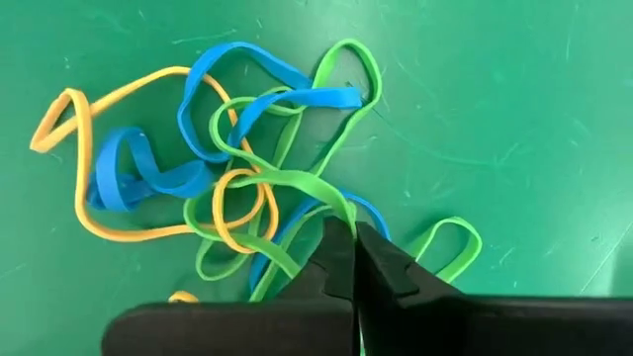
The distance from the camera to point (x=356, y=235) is 95 mm.
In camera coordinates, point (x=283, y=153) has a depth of 121 mm.
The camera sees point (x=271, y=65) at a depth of 115 mm.
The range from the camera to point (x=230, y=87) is 116 mm.
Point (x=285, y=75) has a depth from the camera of 117 mm.
